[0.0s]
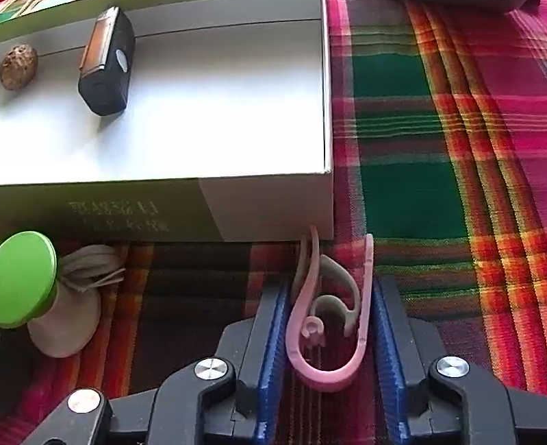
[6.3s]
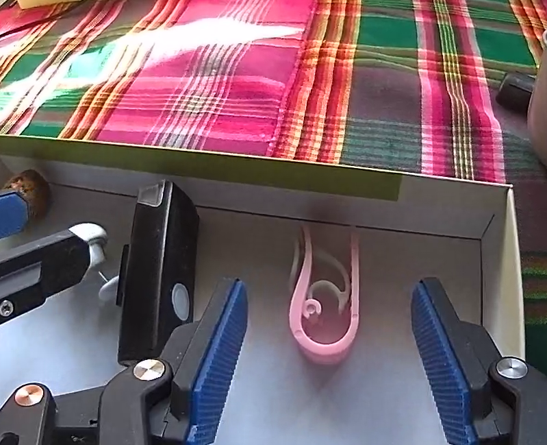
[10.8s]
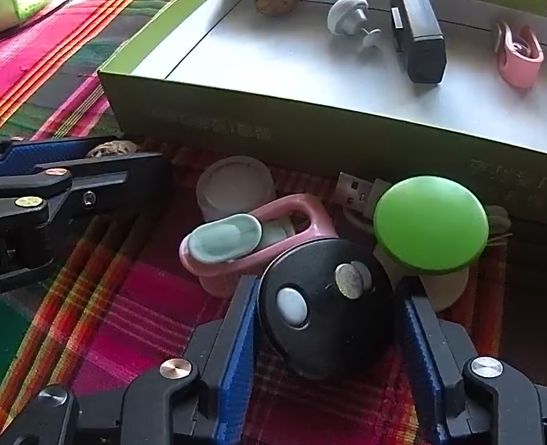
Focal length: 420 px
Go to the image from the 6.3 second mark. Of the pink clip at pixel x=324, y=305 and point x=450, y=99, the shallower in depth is the pink clip at pixel x=324, y=305.
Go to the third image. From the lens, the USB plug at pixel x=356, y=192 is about 13.8 centimeters away.
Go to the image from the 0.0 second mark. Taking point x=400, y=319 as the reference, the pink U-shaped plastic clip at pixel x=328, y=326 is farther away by 3.0 centimeters.
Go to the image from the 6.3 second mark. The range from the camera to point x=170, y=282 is 13.5 centimeters.
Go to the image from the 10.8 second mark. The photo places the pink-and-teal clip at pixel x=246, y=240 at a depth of 12.5 centimeters.
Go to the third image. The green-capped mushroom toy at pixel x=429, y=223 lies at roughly 11.2 centimeters from the camera.
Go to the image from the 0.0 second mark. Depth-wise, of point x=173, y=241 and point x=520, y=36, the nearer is point x=173, y=241.
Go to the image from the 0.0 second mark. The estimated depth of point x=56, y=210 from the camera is 13.5 centimeters.
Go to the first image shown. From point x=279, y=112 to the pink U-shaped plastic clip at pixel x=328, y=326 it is 9.6 centimeters.
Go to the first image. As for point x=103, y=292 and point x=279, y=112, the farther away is point x=279, y=112.
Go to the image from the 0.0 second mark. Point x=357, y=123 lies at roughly 17.2 centimeters from the camera.
